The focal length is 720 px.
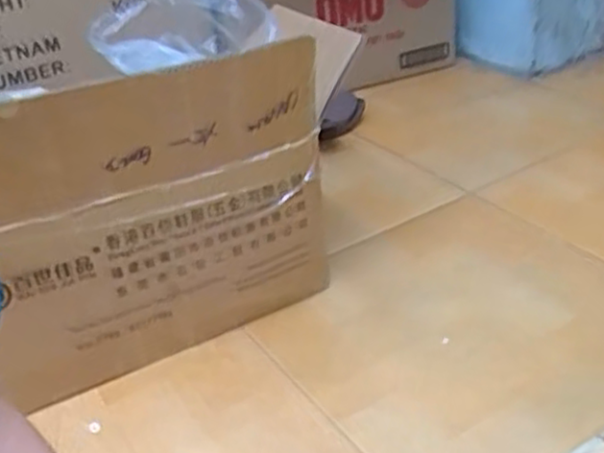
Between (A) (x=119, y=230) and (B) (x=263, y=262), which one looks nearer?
(A) (x=119, y=230)

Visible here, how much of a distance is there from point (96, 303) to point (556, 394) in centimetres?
44.2

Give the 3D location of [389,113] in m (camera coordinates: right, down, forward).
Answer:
(0.153, -0.198, 1.249)

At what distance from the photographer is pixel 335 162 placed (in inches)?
45.19

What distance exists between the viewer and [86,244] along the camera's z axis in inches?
26.90

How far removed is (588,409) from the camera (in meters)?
0.658

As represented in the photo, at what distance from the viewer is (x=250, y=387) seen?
73.5cm

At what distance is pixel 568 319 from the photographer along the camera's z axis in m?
0.764

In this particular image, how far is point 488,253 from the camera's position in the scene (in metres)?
0.892

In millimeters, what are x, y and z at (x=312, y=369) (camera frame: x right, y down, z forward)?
(11, 145, 747)

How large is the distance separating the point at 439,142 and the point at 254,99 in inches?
20.75

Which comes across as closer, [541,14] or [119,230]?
[119,230]

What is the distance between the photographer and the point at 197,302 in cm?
76.2

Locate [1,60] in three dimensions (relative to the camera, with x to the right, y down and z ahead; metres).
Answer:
(-0.426, -0.236, 1.042)

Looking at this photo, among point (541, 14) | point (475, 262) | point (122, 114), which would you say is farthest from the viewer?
point (541, 14)

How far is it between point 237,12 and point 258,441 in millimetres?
430

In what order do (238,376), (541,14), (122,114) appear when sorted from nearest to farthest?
(122,114) → (238,376) → (541,14)

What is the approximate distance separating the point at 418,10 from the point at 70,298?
36.44 inches

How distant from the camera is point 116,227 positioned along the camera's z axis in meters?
0.687

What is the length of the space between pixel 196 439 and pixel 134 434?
0.061m

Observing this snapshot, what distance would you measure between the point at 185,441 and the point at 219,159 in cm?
26.2

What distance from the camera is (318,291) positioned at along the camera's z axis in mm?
851

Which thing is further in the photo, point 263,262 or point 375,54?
point 375,54
